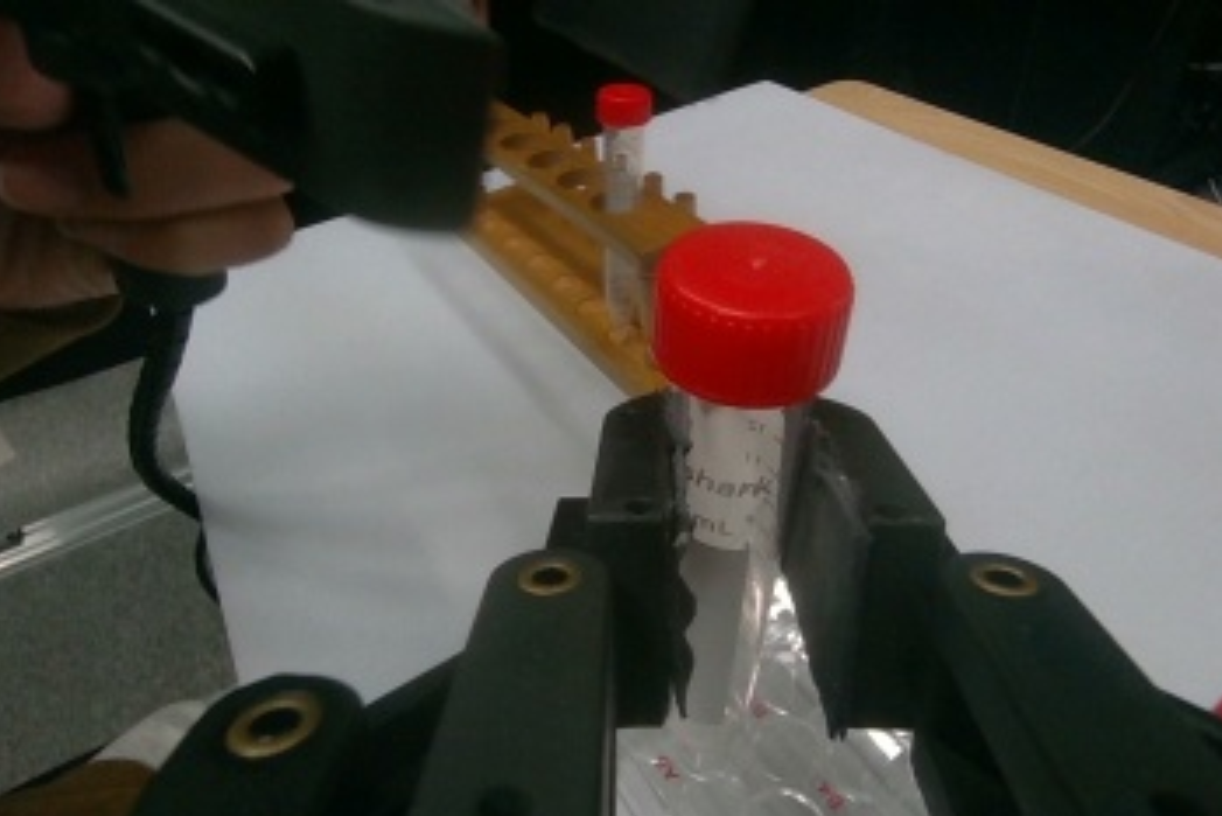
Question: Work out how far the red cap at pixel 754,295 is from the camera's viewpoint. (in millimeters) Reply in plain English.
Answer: The red cap at pixel 754,295 appears at a camera distance of 69 mm.

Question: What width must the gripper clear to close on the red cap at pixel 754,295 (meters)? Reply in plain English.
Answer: A grasp on the red cap at pixel 754,295 requires a jaw opening of about 0.018 m.

